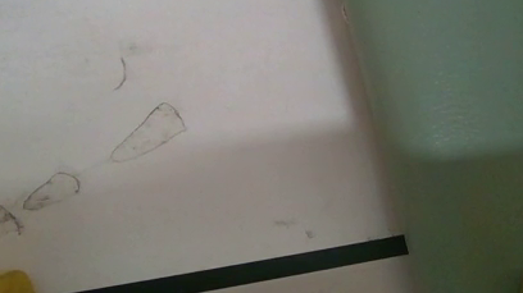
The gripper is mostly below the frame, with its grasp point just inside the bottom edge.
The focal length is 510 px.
To be level with the card holder at x=485, y=101, the gripper must still advance 0.016 m.
The sideways correction needed to align the end effector with the card holder at x=485, y=101 is 0.040 m right.
Per the wrist feed, pointing the jaws at the card holder at x=485, y=101 needs a move up.
